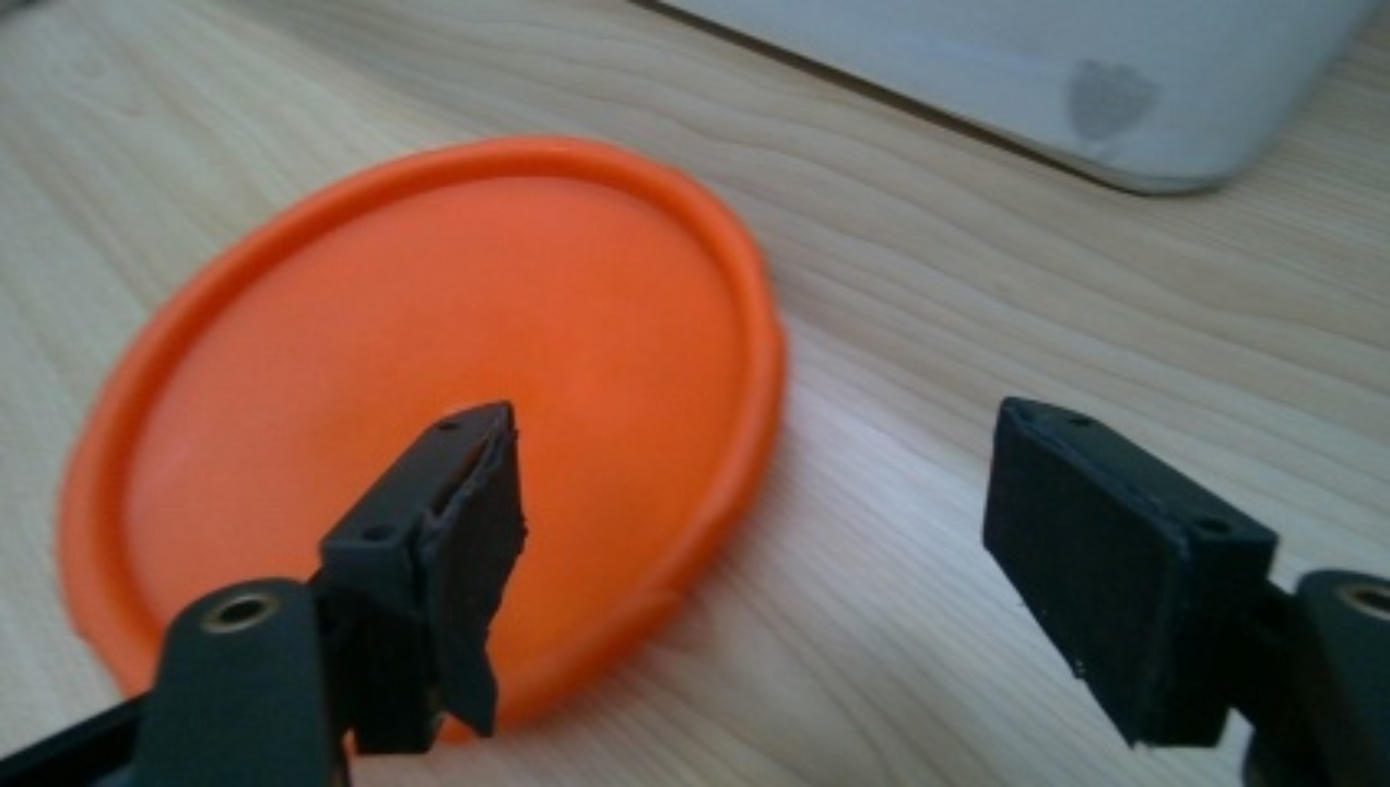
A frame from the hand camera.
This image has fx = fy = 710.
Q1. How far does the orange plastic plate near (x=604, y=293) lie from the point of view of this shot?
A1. About 174 mm.

